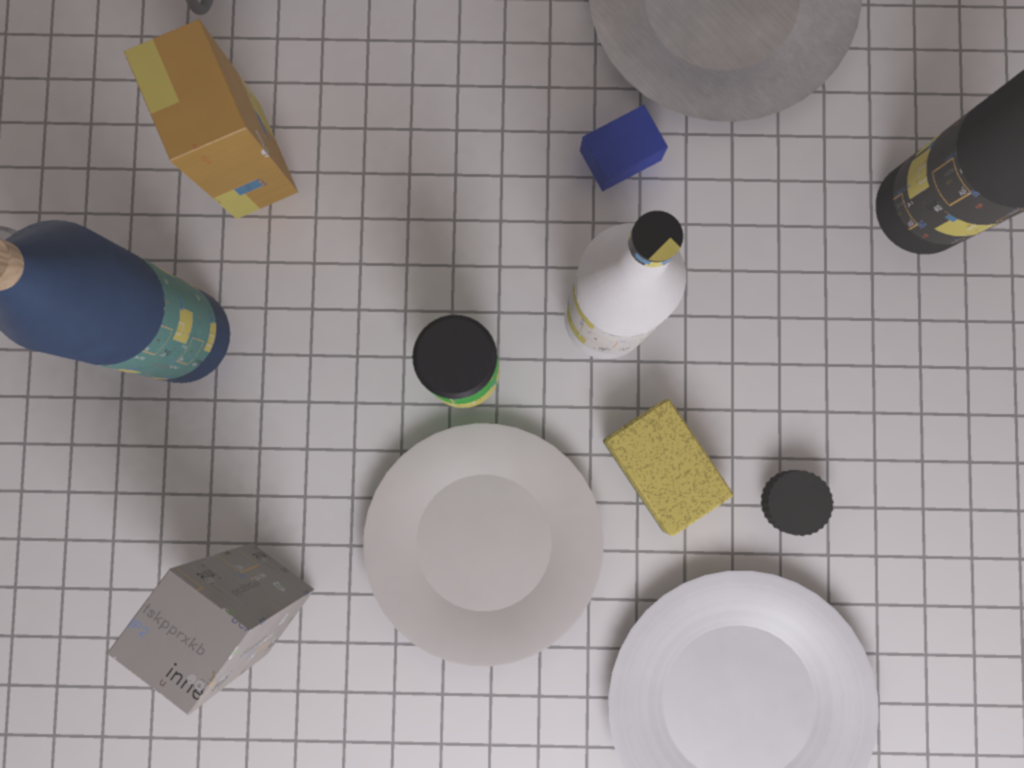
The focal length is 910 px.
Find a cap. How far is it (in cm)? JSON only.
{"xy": [797, 502], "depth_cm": 78.8}
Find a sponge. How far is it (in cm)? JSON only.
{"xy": [668, 467], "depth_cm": 77.6}
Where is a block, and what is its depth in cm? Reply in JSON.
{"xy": [623, 147], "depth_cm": 80.2}
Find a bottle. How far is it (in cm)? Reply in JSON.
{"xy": [626, 285], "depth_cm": 59.6}
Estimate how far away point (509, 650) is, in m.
0.790
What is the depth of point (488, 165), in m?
0.840
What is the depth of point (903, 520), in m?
0.812
